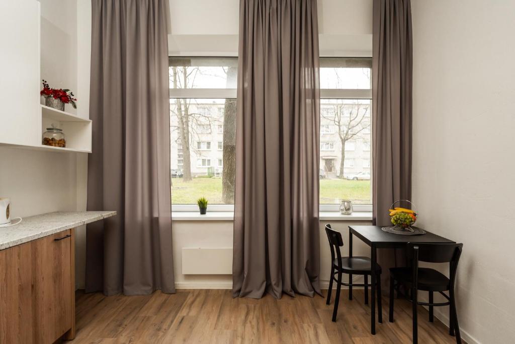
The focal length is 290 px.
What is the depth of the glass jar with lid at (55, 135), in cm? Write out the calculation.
Edges: (42, 136), (65, 136)
Actual size ≈ 18.8 cm
Size in pixels = 65 - 42 = 23 px
Distance from the camera = focal length × actual size / size in pixels = 290 × 18.8 / 23 = 237.0 cm
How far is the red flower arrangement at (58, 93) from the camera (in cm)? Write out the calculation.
Edges: (40, 91), (76, 104)
Actual size ≈ 31.5 cm
Size in pixels = √((76 - 40)² + (104 - 91)²) = 38 px
Distance from the camera = focal length × actual size / size in pixels = 290 × 31.5 / 38 = 240.4 cm
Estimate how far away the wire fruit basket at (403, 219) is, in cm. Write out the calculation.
Edges: (383, 230), (425, 231)
Actual size ≈ 35.2 cm
Size in pixels = √((425 - 383)² + (231 - 230)²) = 42 px
Distance from the camera = focal length × actual size / size in pixels = 290 × 35.2 / 42 = 243.0 cm
